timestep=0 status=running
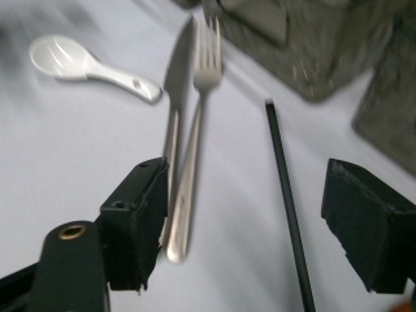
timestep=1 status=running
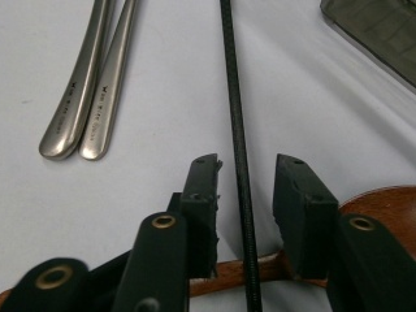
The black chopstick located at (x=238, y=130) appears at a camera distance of 12.7 centimetres.
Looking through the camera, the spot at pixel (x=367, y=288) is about 4.9 centimetres away.
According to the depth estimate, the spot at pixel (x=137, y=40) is 15.8 centimetres from the camera.
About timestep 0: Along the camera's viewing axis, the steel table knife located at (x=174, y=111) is 21.9 centimetres out.
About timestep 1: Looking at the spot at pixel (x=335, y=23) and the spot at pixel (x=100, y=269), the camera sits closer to the spot at pixel (x=100, y=269).
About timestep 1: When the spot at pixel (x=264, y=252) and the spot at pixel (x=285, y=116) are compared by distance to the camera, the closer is the spot at pixel (x=264, y=252).
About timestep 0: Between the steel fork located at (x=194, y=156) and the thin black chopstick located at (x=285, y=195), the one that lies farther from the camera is the steel fork.
